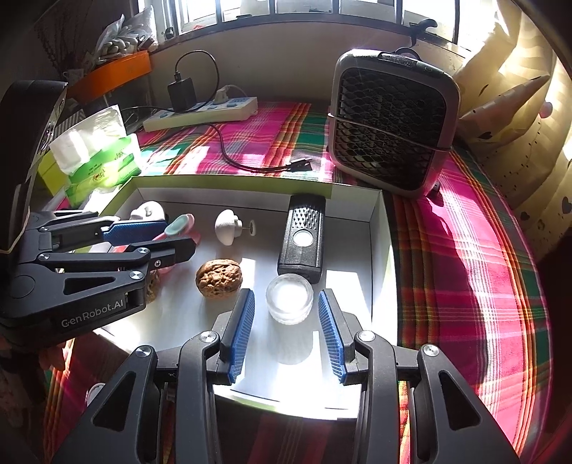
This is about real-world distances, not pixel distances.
What distance is there between pixel column 256, row 284 and pixel column 362, row 372?
Answer: About 9.6 cm.
How far is pixel column 130, row 187 from me, looking through this camera?
Answer: Looks like 18.7 cm.
please estimate depth for pixel column 314, row 130
Answer: About 30.0 cm.
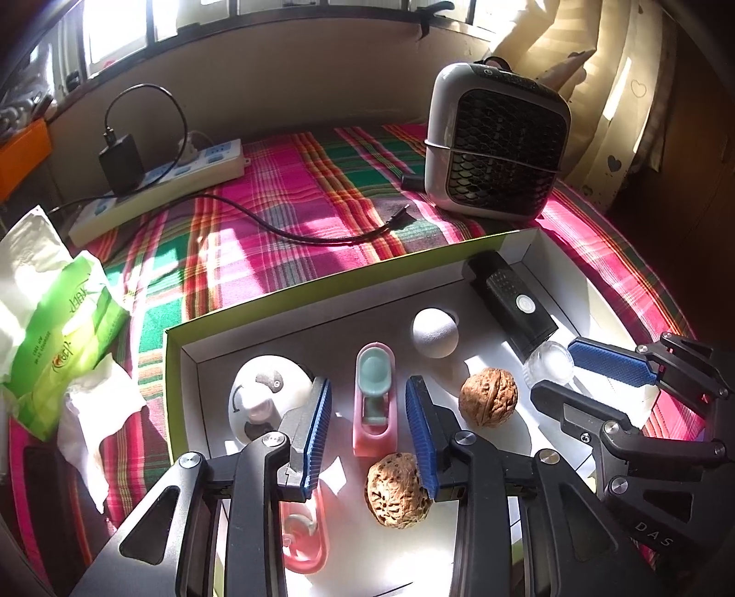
What distance is there between pixel column 315, row 477 and pixel column 413, row 343?
Answer: About 9.3 cm.
How far is pixel column 173, row 182 from me, looking through this camera?
Answer: Looks like 23.2 cm.
please estimate depth for pixel column 322, row 474
Answer: About 11.1 cm.
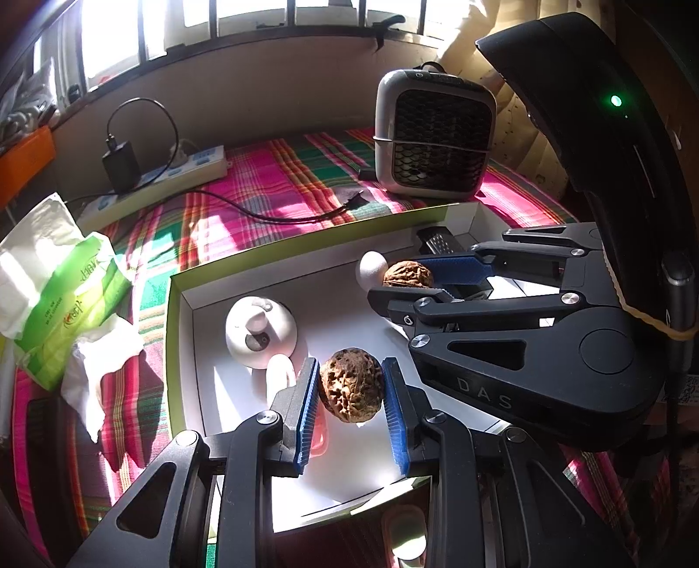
What distance is there between pixel column 314, row 496 and pixel column 184, row 188?
Answer: About 35.7 cm.
How far is pixel column 184, row 188 from me, looking through this camera?
Answer: Looks like 28.2 cm.
please estimate depth for pixel column 222, row 115
Answer: About 36.5 cm.
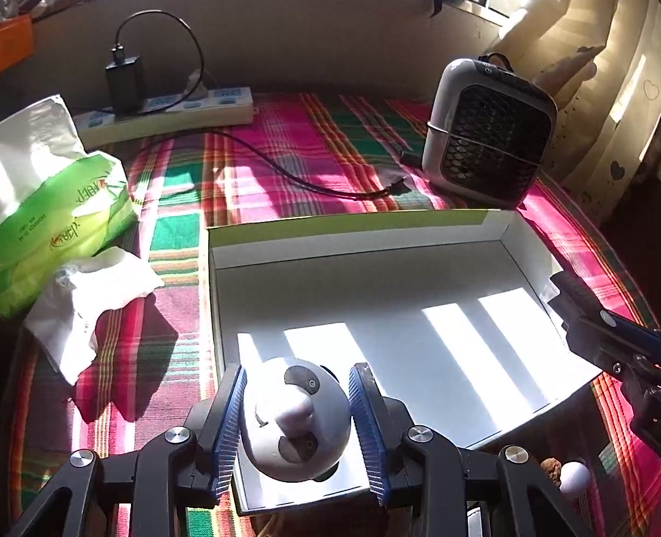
What distance is there between pixel column 62, row 280 and pixel column 126, row 472?
Answer: About 15.4 cm.
How far is pixel column 62, row 280 from me, looking through this camera?
Answer: Looks like 15.2 cm.
please estimate depth for pixel column 188, row 482
Answer: About 6.0 cm.
